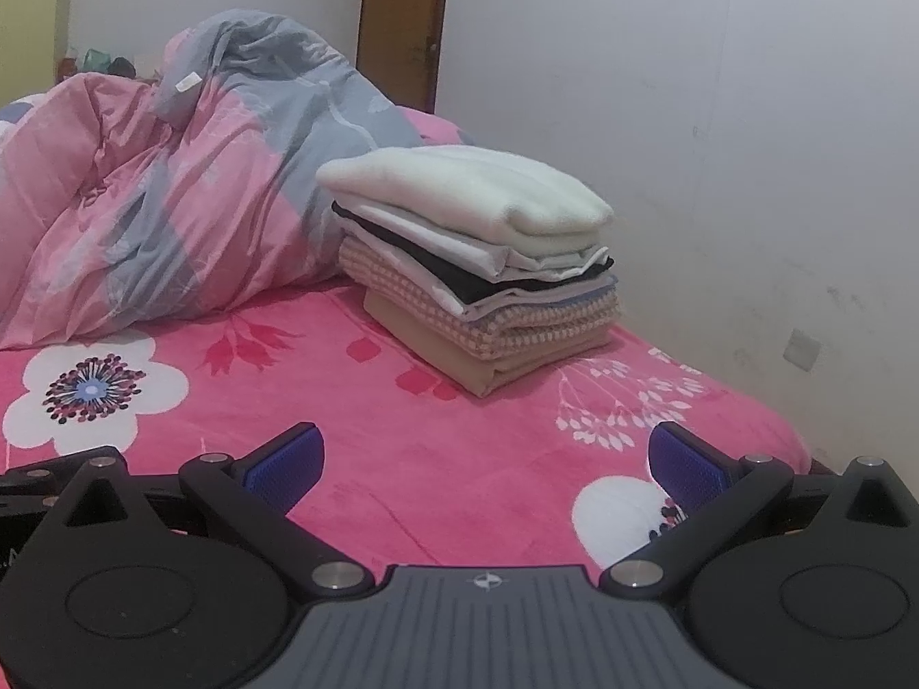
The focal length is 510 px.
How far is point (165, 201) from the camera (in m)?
0.551
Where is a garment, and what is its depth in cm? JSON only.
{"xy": [517, 201], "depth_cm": 46.3}
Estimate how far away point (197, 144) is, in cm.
60.0
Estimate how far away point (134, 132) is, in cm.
59.3
